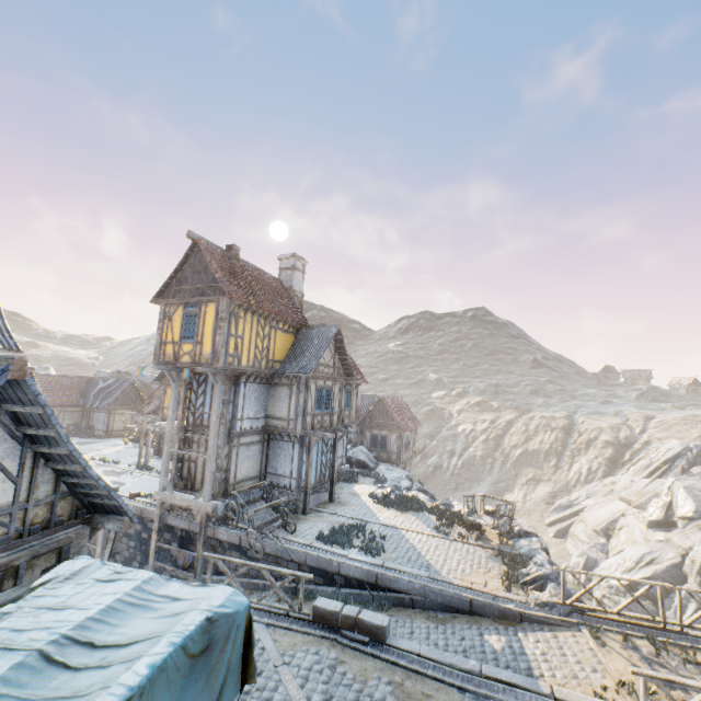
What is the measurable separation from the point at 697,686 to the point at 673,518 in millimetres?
31645

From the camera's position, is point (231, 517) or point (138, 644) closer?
point (138, 644)

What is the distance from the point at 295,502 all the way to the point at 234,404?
19.2ft

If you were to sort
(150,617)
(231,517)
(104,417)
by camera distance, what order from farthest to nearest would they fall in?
(104,417) > (231,517) > (150,617)

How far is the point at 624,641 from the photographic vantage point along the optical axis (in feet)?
30.9

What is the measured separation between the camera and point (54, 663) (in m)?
3.94

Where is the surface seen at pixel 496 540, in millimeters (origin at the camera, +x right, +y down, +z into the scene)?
(6662, 8658, 15969)

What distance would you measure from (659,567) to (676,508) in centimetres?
683

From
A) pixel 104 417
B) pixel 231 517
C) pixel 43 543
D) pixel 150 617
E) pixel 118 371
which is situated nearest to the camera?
pixel 150 617

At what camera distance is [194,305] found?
1592 cm

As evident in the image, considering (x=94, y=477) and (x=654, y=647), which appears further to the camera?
(x=654, y=647)

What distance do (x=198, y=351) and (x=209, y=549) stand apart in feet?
28.8

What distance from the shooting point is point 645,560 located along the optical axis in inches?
1062

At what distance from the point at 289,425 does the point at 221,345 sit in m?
5.56

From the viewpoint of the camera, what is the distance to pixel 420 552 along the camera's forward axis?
1422 centimetres

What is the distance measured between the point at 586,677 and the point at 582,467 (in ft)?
160

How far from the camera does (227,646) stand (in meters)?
4.72

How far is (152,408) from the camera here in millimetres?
34125

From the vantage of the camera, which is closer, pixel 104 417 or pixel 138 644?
pixel 138 644

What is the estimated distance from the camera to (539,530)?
130 ft

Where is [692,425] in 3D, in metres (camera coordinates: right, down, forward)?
(51.64, 11.32, 52.88)

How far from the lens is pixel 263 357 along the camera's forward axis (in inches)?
692

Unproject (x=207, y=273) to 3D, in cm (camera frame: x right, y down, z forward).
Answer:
(-653, -353, 1602)
